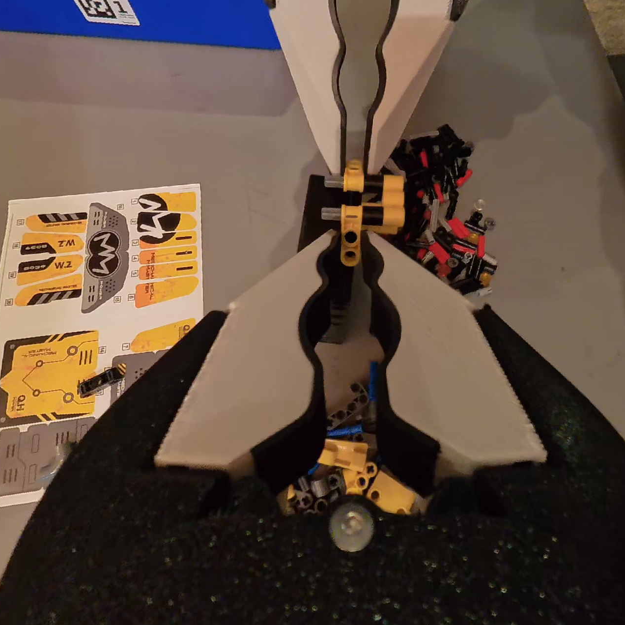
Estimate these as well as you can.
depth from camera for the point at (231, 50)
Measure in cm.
32 cm
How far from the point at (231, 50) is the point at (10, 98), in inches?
7 in
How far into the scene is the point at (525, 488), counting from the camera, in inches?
2 in
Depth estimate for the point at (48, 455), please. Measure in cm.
25 cm
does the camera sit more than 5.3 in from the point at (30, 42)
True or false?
True
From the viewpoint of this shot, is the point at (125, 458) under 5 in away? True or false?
True
